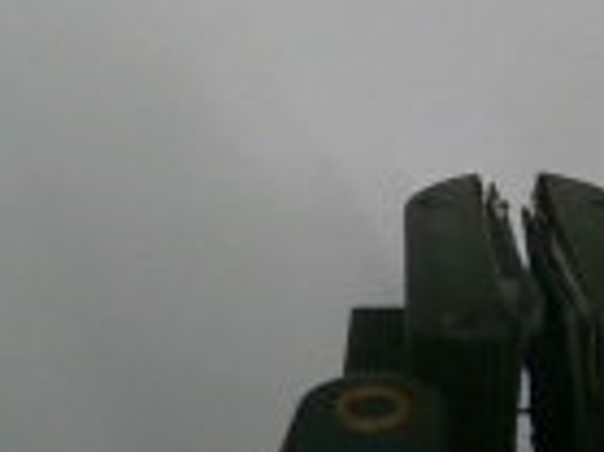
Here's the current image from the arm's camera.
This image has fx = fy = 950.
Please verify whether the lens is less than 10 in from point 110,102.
Yes.

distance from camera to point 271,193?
Maybe 6.2 in.

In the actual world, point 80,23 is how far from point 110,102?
It comes to 0.7 in.

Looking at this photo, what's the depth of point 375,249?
I'd say 5.9 in.

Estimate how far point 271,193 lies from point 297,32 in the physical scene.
Just about 1.1 in.

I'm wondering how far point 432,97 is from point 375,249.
Just about 1.1 in.

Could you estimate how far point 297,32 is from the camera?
Roughly 6.4 in.

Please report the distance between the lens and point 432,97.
Depth: 6.1 in.

